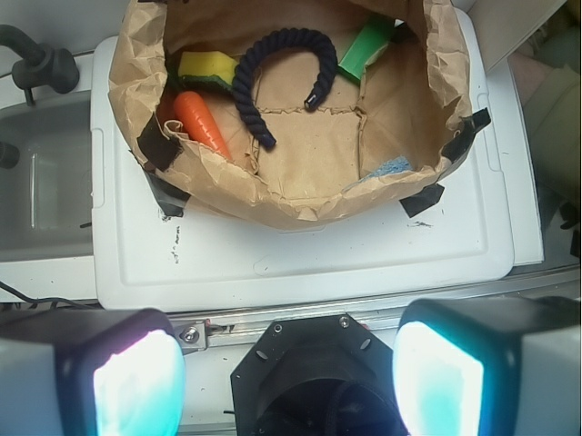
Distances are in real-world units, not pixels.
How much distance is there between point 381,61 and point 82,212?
13.42 inches

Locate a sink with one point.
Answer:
[41, 173]

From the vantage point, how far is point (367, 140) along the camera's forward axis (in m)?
0.289

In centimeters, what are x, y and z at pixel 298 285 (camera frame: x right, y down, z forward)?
(2.1, 6.0, 28.4)

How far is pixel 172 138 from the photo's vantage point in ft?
0.560

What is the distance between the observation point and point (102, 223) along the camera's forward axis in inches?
11.58

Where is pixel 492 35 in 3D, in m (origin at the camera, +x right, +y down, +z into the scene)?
(0.215, -0.186, 0.271)

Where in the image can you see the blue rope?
(250, 76)

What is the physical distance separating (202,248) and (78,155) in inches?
6.75

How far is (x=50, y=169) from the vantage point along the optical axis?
31.1 cm

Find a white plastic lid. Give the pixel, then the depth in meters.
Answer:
[300, 259], 0.286 meters

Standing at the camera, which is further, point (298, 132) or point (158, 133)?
point (298, 132)

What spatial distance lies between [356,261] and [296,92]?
0.178m

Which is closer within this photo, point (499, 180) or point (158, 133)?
point (158, 133)

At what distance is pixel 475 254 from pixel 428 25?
207 mm

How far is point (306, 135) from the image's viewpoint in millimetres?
296

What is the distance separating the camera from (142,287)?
0.288 metres

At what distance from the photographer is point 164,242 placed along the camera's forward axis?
0.291 m

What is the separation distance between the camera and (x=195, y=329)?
275 mm
